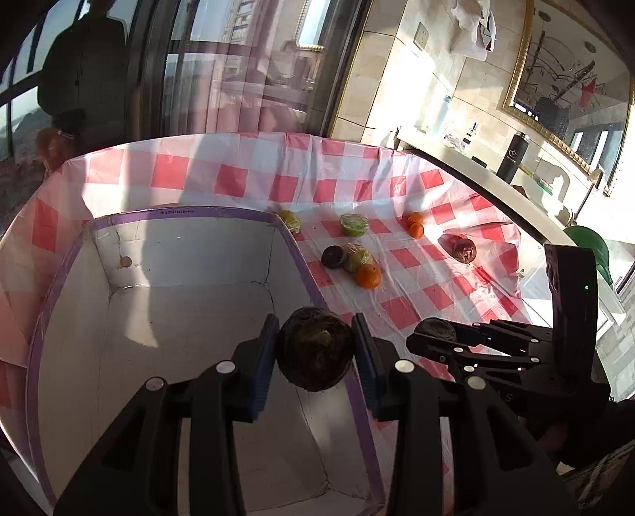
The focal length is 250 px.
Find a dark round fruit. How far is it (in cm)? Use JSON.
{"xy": [316, 349], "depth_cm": 9.7}
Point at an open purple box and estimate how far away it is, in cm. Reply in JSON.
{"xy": [191, 254], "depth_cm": 28.2}
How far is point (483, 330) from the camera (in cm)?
17.8
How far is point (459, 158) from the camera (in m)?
0.641
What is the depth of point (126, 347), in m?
0.214
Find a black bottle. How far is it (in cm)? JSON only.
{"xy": [512, 155], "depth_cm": 57.3}
